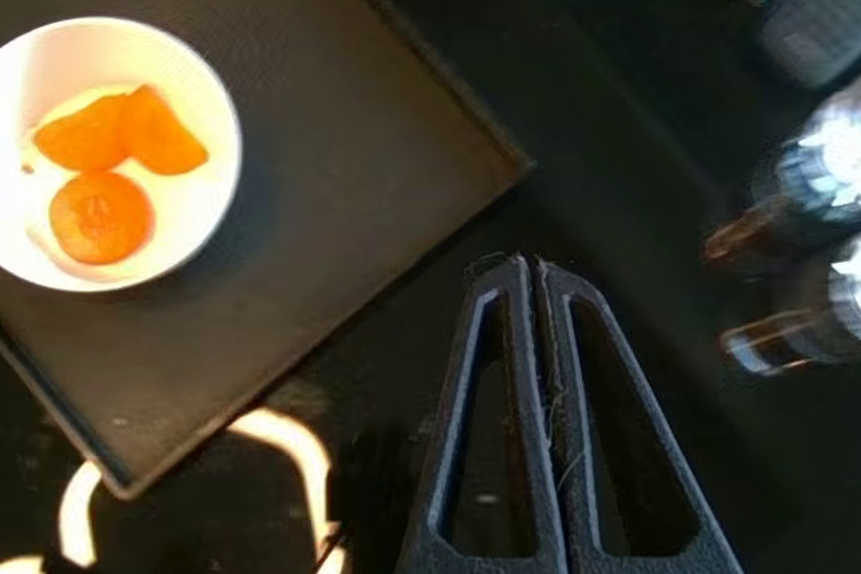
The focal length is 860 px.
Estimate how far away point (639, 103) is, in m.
0.455
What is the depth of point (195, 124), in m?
0.407
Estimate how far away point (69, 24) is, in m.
0.376
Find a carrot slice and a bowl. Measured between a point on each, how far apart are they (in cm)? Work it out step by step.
Carrot slice: pixel (160, 144), depth: about 41.1 cm
Bowl: pixel (77, 59), depth: about 39.0 cm
Offset in the image plane: about 4.6 cm
Depth offset = 41.1 - 39.0 = 2.1 cm
Distance = sqrt(offset in the image plane^2 + depth offset^2) = sqrt(4.6^2 + 2.1^2) = 5.1 cm
